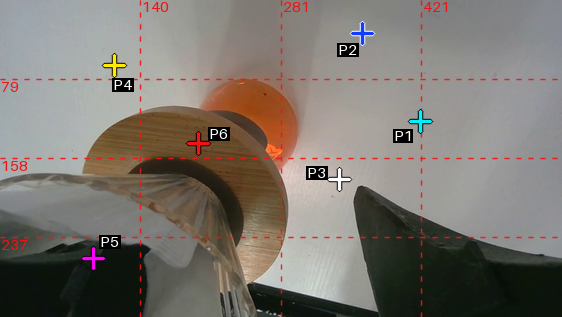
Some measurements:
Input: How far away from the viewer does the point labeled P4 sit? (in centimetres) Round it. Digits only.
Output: 26
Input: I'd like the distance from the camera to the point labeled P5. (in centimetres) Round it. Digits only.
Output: 6
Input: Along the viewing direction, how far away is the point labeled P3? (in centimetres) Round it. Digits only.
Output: 27
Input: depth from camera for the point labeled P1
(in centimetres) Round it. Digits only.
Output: 24
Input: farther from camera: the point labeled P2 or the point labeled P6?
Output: point labeled P2
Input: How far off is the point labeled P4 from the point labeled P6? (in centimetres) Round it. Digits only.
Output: 20
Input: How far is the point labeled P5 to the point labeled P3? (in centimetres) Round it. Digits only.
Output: 23
